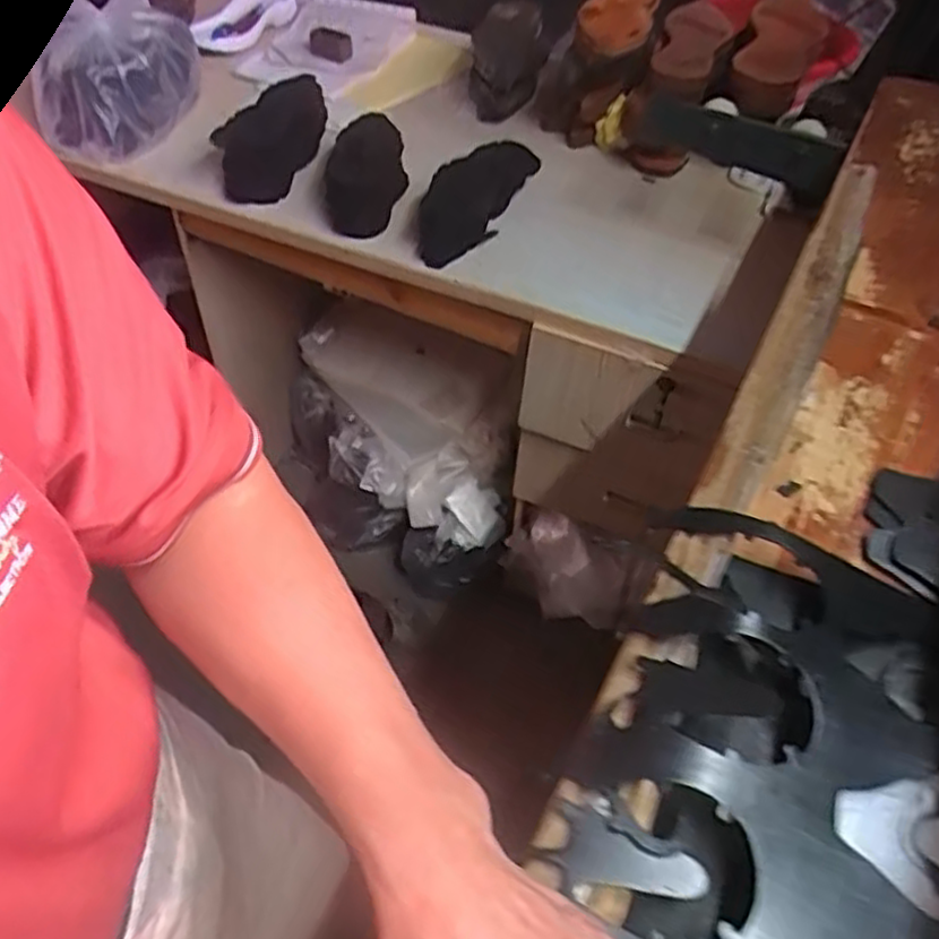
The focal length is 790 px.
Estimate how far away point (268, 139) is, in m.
1.116
